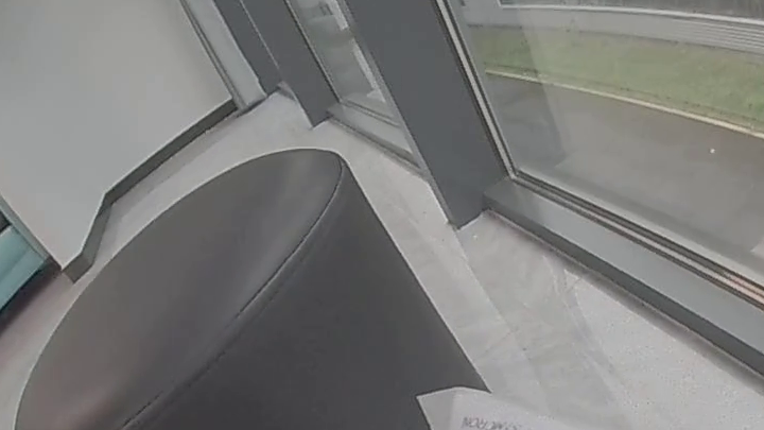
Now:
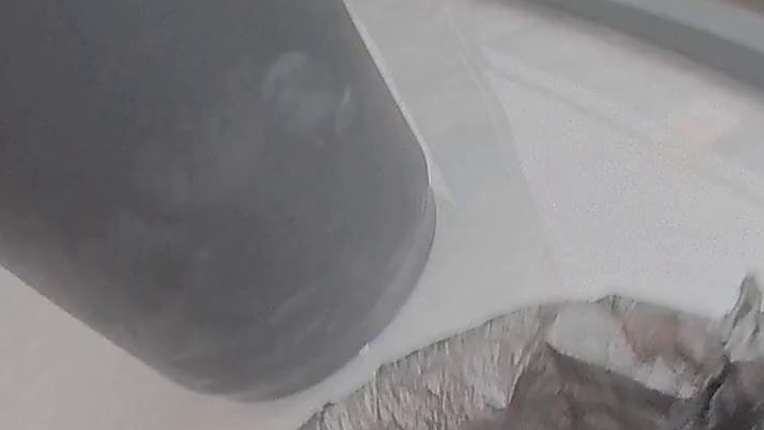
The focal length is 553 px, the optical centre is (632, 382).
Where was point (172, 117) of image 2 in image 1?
out of view
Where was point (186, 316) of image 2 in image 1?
out of view
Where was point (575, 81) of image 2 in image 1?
[657, 384]
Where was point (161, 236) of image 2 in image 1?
out of view
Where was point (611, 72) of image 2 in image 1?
[687, 377]
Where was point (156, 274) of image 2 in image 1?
out of view
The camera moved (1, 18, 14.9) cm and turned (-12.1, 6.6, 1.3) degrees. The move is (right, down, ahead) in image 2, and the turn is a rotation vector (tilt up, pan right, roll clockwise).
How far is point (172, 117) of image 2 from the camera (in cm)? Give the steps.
In image 1: out of view, so can't triangulate
Depth by eye: about 22.1 cm
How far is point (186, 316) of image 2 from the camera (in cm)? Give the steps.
In image 1: out of view, so can't triangulate
Depth by eye: about 30.4 cm
